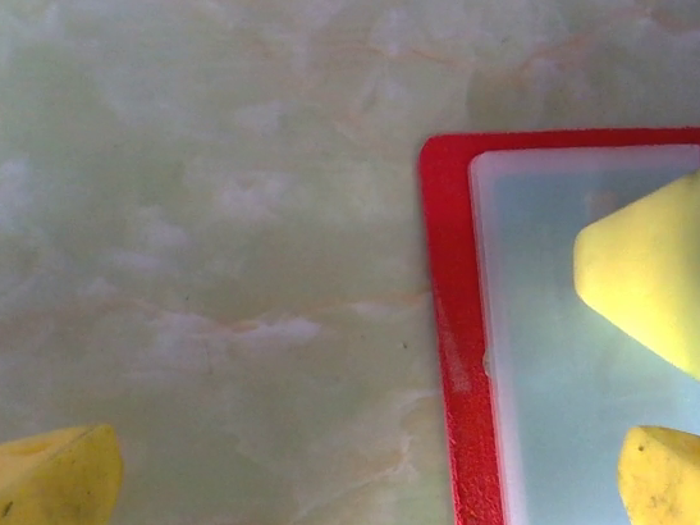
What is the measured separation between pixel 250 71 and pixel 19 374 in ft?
0.27

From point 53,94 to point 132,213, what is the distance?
31 mm

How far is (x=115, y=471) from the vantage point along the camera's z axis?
0.10 meters

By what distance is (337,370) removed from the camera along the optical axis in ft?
0.37

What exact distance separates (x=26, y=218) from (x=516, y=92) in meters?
0.12

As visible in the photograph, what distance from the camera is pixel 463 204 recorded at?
0.12 meters

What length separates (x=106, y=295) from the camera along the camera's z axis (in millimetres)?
107

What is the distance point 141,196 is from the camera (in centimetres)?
11.0

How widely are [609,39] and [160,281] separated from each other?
0.422 feet

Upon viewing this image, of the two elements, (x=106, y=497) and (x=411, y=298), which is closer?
(x=106, y=497)

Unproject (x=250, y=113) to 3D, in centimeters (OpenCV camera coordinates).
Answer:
(-2.3, -3.4, 11.5)

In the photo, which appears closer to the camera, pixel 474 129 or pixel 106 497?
pixel 106 497

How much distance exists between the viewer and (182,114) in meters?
0.11

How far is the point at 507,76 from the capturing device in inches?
4.94

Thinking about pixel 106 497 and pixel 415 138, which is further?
pixel 415 138

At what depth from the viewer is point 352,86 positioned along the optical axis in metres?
0.12

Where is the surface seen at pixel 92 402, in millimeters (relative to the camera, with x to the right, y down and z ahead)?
(-53, 29, 105)

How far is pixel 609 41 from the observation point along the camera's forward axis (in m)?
0.13

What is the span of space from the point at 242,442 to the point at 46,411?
0.132 ft

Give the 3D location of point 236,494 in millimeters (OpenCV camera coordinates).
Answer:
(-24, 50, 108)

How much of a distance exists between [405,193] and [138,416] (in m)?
0.08
